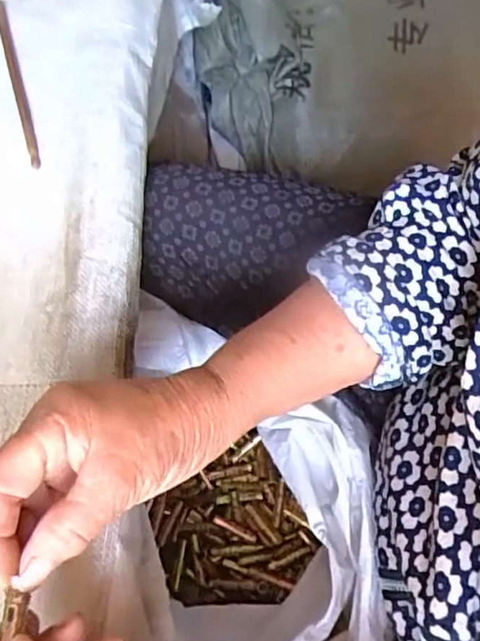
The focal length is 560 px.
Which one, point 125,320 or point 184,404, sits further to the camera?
point 125,320

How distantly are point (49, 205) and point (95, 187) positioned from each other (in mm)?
34

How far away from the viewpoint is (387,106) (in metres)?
0.70

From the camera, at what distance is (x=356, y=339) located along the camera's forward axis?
0.964 ft

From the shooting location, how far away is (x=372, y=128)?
70.8cm

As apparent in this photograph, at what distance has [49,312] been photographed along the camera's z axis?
36.5 cm

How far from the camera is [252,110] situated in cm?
69.8

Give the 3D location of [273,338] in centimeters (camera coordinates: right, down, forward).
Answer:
(1.8, 0.9, 29.0)

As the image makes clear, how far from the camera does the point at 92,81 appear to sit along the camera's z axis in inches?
16.68

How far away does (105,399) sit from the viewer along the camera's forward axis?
0.25 meters

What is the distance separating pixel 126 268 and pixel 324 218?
144mm

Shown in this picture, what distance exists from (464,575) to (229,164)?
1.919ft

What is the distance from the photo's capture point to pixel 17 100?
42.3 centimetres

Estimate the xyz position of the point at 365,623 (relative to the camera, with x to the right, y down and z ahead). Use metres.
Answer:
(0.083, 0.198, 0.370)

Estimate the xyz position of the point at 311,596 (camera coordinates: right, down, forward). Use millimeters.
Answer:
(59, 225, 464)

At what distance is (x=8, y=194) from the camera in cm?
39.8

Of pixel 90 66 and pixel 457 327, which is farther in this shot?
pixel 90 66

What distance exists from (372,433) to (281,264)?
14.9cm

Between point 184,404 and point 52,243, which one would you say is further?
point 52,243

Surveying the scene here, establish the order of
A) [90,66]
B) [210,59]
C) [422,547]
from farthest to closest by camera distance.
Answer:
[210,59] → [90,66] → [422,547]

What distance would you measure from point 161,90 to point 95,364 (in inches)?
10.89

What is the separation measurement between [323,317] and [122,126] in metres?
0.22

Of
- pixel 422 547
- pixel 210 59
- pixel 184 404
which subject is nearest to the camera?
pixel 184 404
